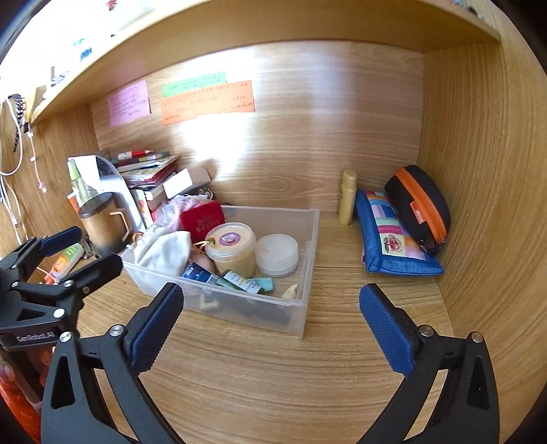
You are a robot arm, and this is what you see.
Which is nearest the camera out of the blue pouch and the point at x=256, y=105? (Use "missing" if it's out of view.)
the blue pouch

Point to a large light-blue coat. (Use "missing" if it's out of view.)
missing

is there a black case here
yes

Compute the depth of the point at x=279, y=143 in camera coordinates.
about 14.8 inches

what is the distance from camera to the yellow bottle at pixel x=347, y=198 minus the distance to the point at x=197, y=371
(Use "missing" if it's out of view.)
about 6.7 inches

Which is closer to the camera if you compare the point at x=351, y=311 and the point at x=361, y=360?
the point at x=361, y=360

